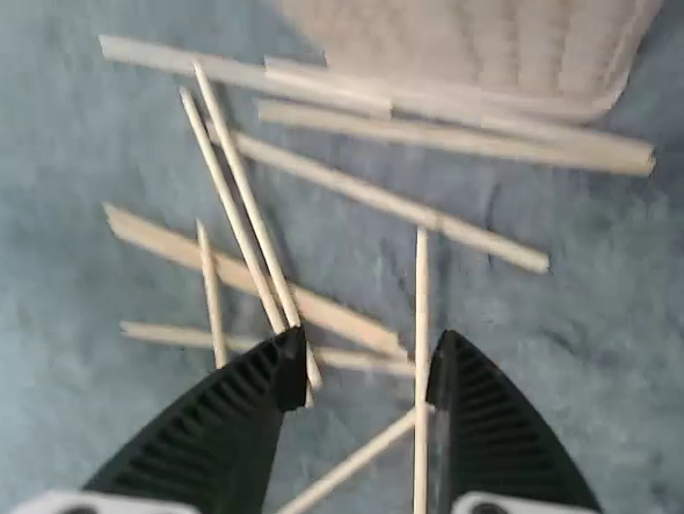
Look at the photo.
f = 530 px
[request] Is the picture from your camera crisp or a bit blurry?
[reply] A bit blurry
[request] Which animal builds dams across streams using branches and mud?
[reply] The beaver
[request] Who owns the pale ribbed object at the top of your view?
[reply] I can't tell who owns it from a photo.
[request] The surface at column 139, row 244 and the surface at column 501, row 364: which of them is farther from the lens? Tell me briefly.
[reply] The surface at column 139, row 244, it's more distant.
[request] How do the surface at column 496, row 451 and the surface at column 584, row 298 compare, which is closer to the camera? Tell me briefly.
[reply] The nearer one is the surface at column 496, row 451.
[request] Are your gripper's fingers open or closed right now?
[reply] They are open, with a gap between them.
